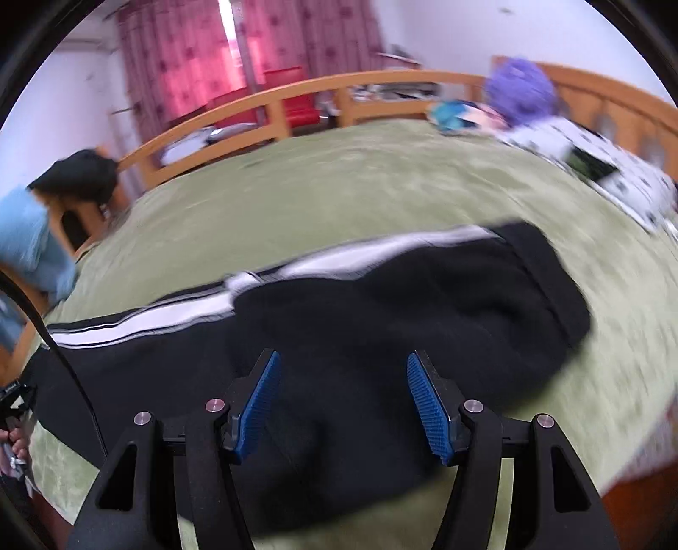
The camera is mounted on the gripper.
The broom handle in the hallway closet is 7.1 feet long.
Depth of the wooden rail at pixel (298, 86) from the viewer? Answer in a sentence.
The depth of the wooden rail at pixel (298, 86) is 31 in.
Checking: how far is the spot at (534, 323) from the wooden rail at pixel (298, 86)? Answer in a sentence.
In the real scene, the spot at (534, 323) and the wooden rail at pixel (298, 86) are separated by 43 in, point to point.
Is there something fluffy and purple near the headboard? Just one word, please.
Yes
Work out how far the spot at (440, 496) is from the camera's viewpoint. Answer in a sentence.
From the lens, the spot at (440, 496) is about 5 in away.
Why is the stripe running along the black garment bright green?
The stripe on the black garment is actually white, not green.
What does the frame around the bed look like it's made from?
It looks like it's made of wood.
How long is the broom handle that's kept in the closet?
7.1 feet
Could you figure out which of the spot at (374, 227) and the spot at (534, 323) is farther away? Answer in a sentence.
Of the spot at (374, 227) and the spot at (534, 323), the camera is farther from the spot at (374, 227).
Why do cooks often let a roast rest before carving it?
Resting lets the juices settle back through the meat, so less runs out when it's cut.
